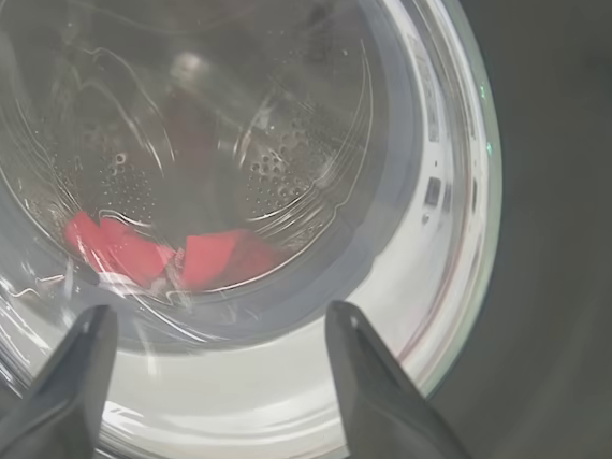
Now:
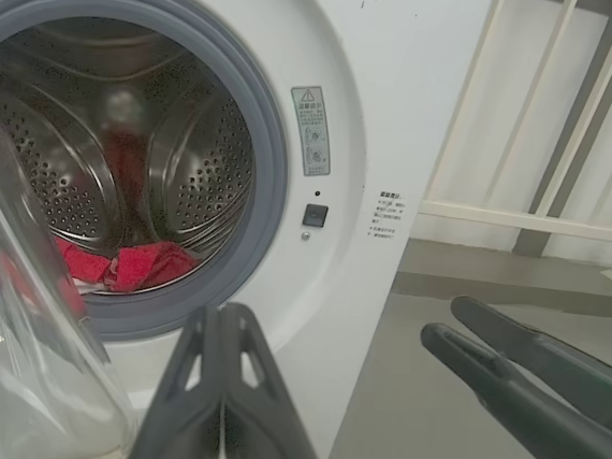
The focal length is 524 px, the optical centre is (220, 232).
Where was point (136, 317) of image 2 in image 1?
[208, 323]
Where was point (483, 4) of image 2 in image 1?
out of view
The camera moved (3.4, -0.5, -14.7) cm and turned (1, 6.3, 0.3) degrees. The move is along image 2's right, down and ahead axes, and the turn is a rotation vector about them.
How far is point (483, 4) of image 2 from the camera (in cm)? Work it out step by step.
In image 1: out of view, so can't triangulate
Depth ≈ 41.7 cm
